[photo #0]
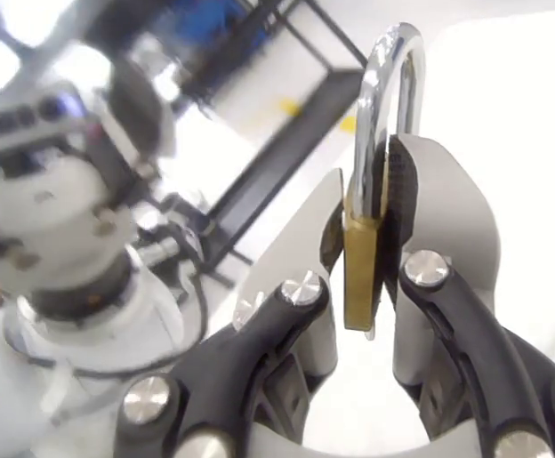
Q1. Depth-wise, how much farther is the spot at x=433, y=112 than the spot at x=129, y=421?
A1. Just about 0.406 metres.

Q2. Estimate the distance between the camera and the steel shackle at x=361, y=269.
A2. 0.104 metres or so.

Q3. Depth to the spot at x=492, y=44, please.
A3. Estimated at 0.458 metres.

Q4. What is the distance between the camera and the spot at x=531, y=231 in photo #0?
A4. 0.294 metres, roughly.

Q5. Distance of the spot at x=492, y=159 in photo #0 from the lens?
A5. I'd say 0.366 metres.

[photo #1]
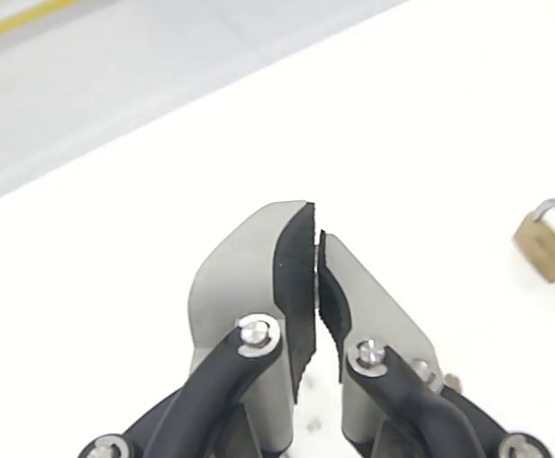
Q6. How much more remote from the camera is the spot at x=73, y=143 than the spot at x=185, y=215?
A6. Estimated 0.992 metres.

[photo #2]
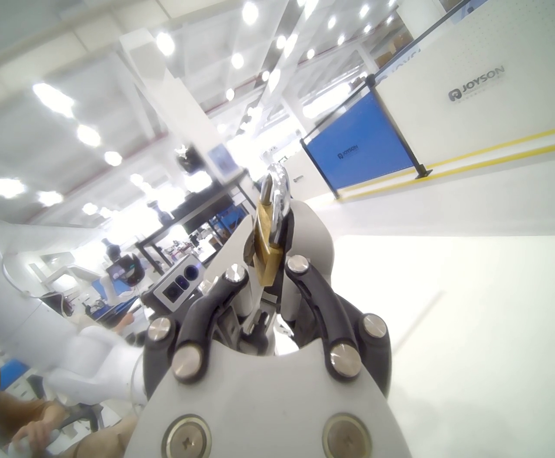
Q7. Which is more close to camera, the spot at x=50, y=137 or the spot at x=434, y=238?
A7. The nearer one is the spot at x=434, y=238.

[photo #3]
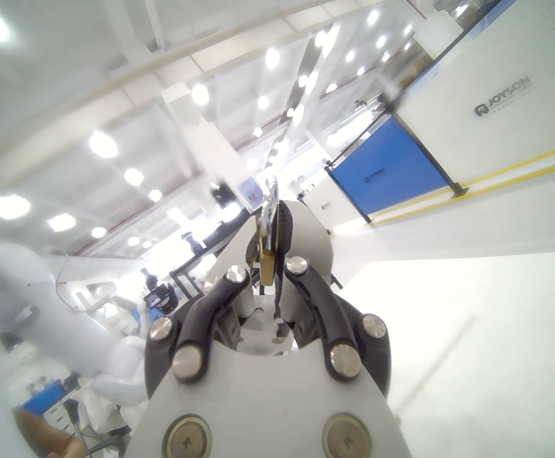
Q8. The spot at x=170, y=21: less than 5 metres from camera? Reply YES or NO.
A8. YES

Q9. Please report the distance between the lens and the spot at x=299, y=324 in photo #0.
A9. Its depth is about 0.082 metres.

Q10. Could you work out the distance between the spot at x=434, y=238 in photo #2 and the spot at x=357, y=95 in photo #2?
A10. Straight line: 2.344 metres.

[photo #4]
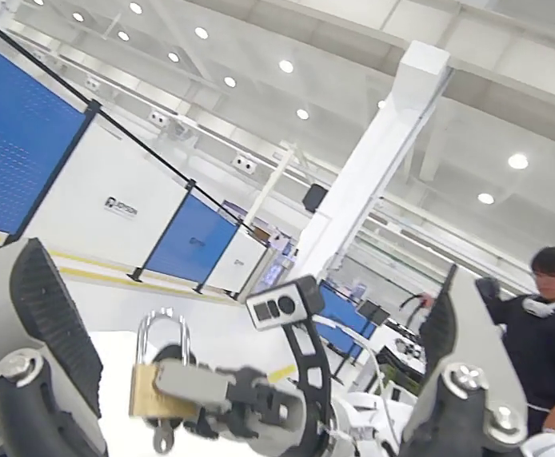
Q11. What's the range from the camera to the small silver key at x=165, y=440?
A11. It's about 0.248 metres away.

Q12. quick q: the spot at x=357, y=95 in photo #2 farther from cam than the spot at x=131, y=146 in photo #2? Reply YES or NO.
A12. NO

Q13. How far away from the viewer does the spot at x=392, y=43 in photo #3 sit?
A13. That's 5.299 metres.

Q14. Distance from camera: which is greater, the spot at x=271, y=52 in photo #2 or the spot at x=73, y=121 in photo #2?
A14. The spot at x=271, y=52 in photo #2 lies farther out.

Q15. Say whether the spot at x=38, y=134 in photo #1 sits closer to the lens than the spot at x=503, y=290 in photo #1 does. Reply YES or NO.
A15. NO

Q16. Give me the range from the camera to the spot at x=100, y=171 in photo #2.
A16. Its depth is about 4.497 metres.

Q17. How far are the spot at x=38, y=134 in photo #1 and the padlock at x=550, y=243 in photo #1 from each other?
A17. 1.491 metres or so.

